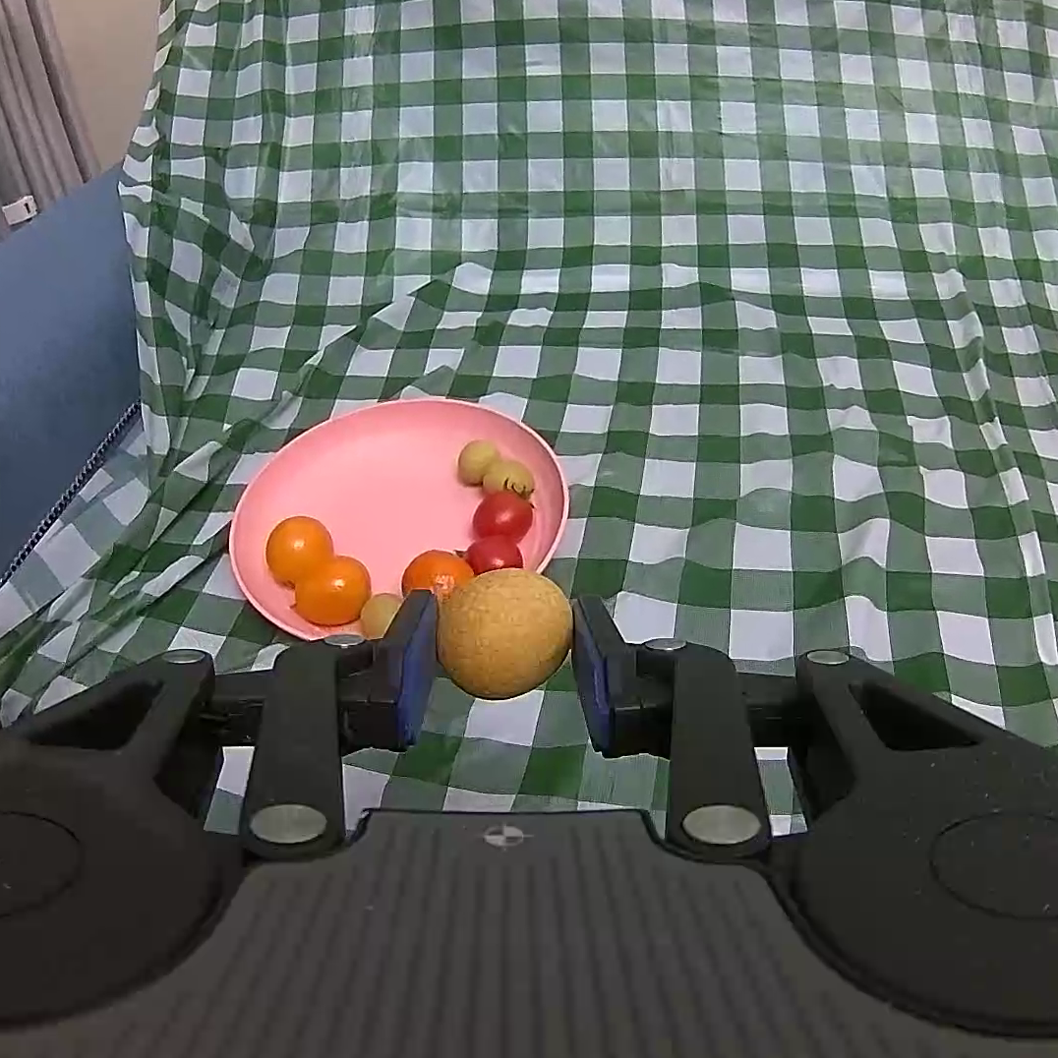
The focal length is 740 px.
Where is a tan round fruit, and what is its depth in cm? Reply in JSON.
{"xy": [505, 624], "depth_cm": 12.8}
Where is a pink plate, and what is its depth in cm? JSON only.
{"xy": [375, 474], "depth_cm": 46.1}
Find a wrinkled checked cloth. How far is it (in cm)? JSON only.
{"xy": [850, 181], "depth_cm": 59.4}
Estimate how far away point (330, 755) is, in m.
0.07
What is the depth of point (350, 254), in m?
0.65
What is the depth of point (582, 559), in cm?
39.6
